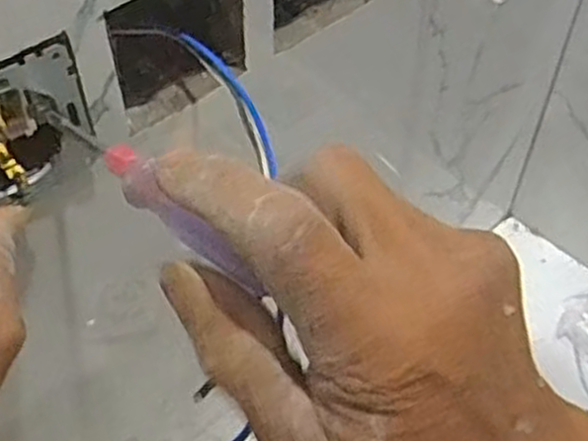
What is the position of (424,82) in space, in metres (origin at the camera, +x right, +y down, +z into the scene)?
(0.095, -0.103, 0.554)

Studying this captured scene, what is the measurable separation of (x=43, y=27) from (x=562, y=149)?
0.626 m

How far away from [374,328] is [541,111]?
0.634m

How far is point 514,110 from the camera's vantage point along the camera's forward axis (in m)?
0.735

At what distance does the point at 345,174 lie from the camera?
0.215 metres

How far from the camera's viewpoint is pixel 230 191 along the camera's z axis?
0.634ft

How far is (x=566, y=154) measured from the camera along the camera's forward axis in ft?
2.589

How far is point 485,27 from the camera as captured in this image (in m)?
0.562

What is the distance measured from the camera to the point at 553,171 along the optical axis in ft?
2.670

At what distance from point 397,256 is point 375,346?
27mm

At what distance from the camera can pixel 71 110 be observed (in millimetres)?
318

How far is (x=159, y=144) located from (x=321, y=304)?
20.2 cm

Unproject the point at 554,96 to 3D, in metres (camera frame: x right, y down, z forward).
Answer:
(0.258, -0.125, 0.755)

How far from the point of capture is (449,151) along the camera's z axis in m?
0.669

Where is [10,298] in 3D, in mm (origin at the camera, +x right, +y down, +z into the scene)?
(-113, 30, 303)

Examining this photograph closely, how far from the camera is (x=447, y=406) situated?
21.0 centimetres
